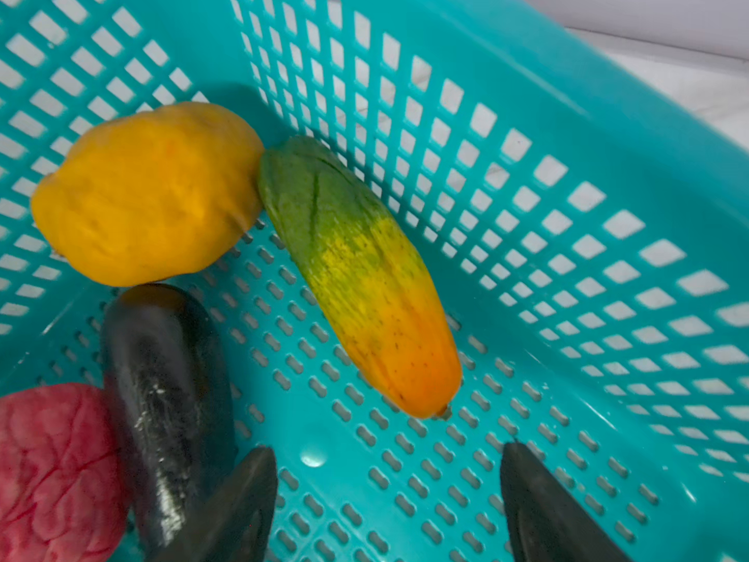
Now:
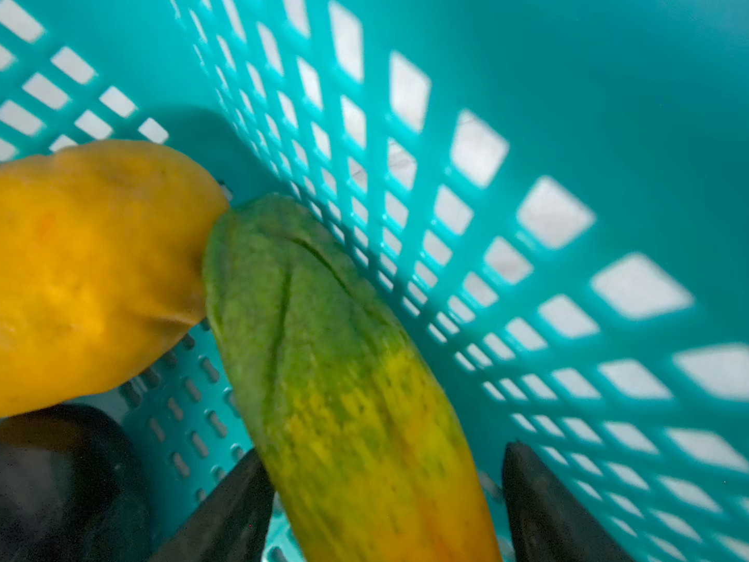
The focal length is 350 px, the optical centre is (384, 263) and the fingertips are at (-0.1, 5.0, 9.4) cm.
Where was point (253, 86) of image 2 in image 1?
[291, 58]
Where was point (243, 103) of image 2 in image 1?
[279, 72]
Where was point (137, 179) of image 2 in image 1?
[216, 123]
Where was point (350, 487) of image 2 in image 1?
[361, 284]
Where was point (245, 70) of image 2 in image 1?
[288, 48]
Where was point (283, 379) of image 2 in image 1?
[319, 232]
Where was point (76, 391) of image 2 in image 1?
[182, 265]
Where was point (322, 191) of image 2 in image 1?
[334, 126]
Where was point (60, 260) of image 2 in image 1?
[181, 169]
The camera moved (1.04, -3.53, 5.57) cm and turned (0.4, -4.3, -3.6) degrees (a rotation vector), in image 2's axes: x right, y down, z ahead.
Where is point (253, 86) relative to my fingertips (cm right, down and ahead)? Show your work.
In image 1: (291, 58)
Lens distortion: small
Corrected for the turn = (291, 58) rotated by (-0.4, 4.3, 3.6) degrees = (332, 60)
Shift in x = 332 - 253 = 79 px
Pixels from centre = 332 - 384 = -52 px
Depth = (focal length * move right - pixels from centre * move ahead) / shift = (350 * 1.04 - (-52) * 5.57) / 79 = (364 - (-289.64)) / 79 = 653.64 / 79 = 8.3 cm
Right of the camera ~ -3.1 cm
Down from the camera ~ -3.9 cm
Offset = (right, down, depth) - fingertips = (-3.1, -3.9, 8.3) - (-0.1, 5.0, 9.4) = (-3.0, -8.9, -1.1) cm
If I closed now, would that point be between the fingertips? no
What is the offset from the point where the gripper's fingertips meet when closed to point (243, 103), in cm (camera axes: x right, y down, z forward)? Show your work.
In image 1: (279, 72)
Lens distortion: small
Corrected for the turn = (279, 72) rotated by (-0.4, 4.3, 3.6) degrees = (319, 73)
Shift in x = 319 - 243 = 76 px
Pixels from centre = 319 - 384 = -65 px
Depth = (focal length * move right - pixels from centre * move ahead) / shift = (350 * 1.04 - (-65) * 5.57) / 76 = (364 - (-362.05)) / 76 = 726.05 / 76 = 9.6 cm
Right of the camera ~ -3.8 cm
Down from the camera ~ -4.1 cm
Offset = (right, down, depth) - fingertips = (-3.8, -4.1, 9.6) - (-0.1, 5.0, 9.4) = (-3.7, -9.1, 0.2) cm
If I closed now, would that point be between the fingertips? no
